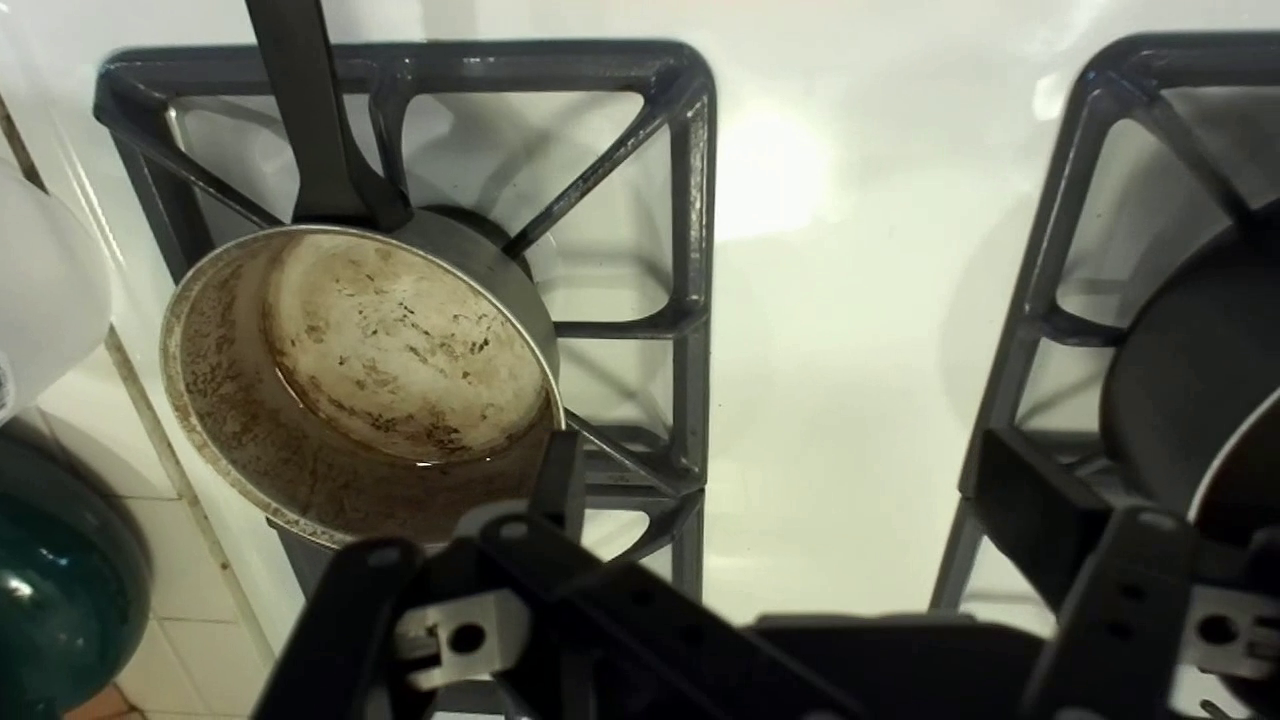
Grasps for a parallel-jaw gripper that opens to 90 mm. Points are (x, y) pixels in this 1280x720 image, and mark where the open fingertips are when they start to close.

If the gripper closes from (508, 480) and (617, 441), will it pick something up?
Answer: No

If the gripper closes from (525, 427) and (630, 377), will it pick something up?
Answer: No

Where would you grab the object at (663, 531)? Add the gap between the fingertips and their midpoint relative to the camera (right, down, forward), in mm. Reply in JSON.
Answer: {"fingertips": [[574, 468], [691, 526]], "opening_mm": 82, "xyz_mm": [-7, 79, 435]}

